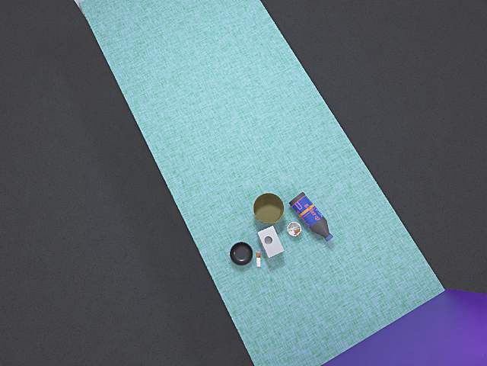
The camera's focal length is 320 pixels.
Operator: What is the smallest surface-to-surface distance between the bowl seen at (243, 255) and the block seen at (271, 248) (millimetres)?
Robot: 38
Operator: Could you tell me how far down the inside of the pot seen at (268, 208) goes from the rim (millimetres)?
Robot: 60
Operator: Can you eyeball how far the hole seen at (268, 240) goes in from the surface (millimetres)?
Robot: 29
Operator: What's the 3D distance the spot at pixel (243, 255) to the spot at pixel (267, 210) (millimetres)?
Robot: 183
